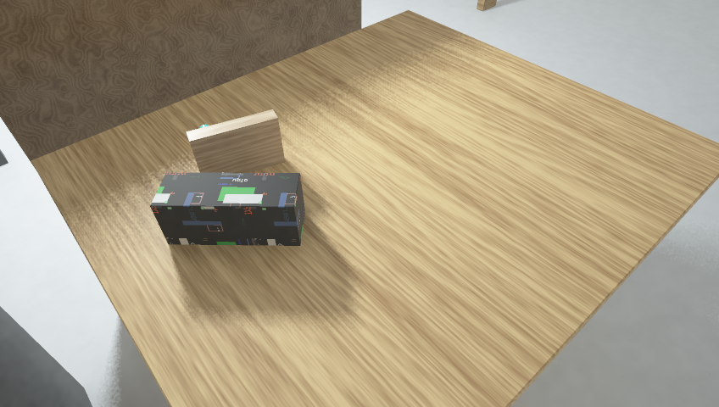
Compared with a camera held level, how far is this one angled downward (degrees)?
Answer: 45
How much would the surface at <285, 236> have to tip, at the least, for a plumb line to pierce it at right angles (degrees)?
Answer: 90
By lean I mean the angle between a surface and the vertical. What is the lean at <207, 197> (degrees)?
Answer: 90
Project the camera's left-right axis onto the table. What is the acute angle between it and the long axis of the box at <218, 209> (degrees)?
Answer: 1
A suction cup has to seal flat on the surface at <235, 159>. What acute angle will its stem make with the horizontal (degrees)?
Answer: 0
